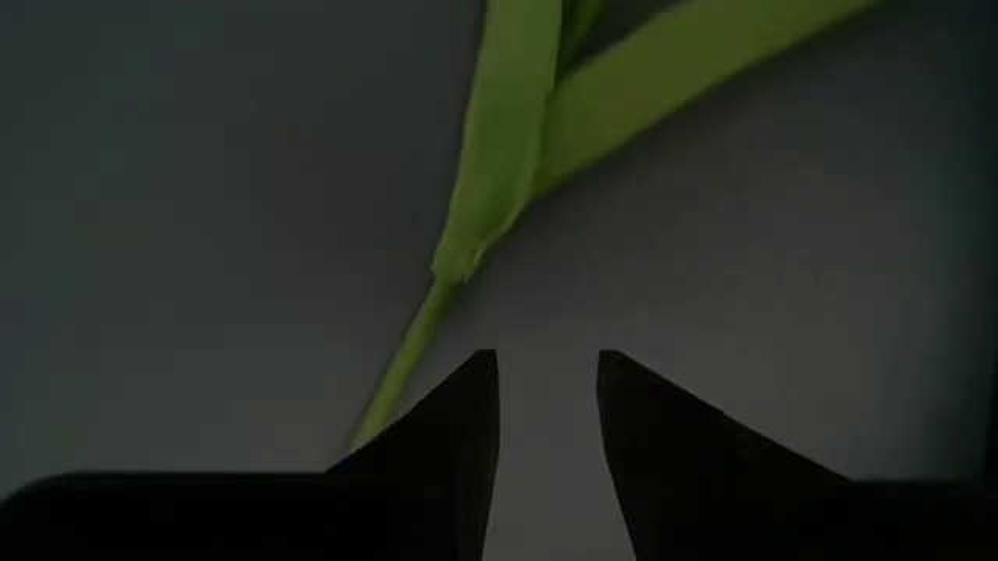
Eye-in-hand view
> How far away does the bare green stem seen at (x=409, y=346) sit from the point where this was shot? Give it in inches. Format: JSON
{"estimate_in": 5.0}
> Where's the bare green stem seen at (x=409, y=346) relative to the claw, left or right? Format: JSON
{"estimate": "left"}
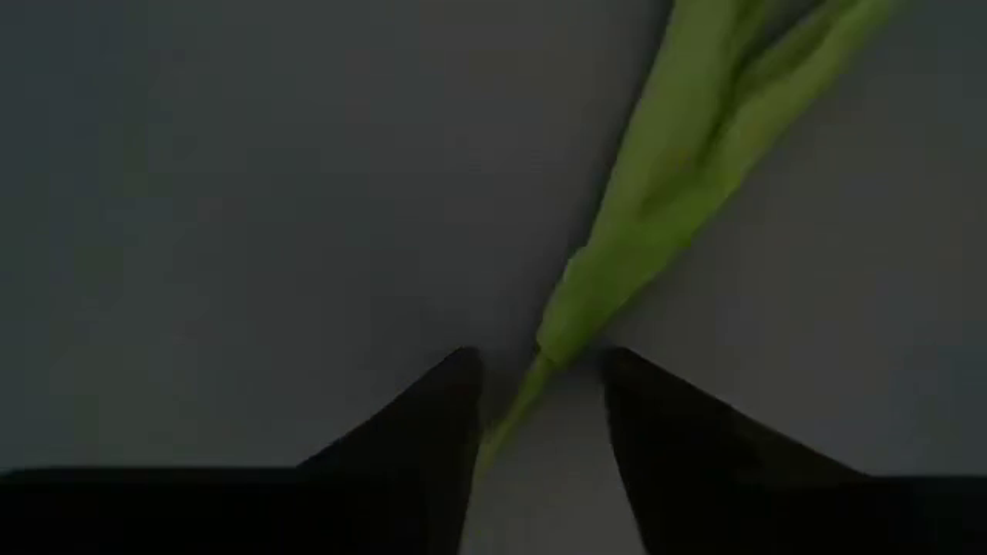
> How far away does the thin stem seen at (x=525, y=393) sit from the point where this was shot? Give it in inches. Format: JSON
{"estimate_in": 4.4}
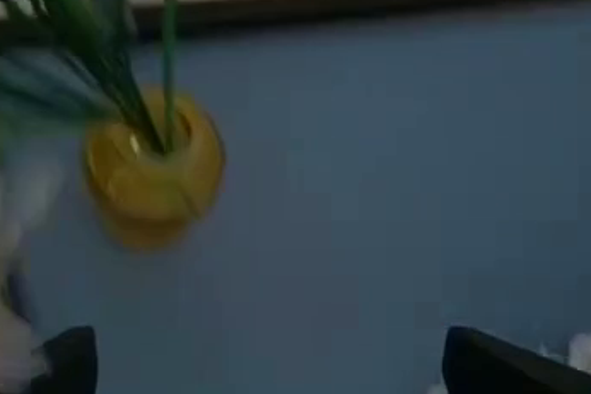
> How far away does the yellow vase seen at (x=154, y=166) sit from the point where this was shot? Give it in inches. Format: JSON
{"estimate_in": 10.1}
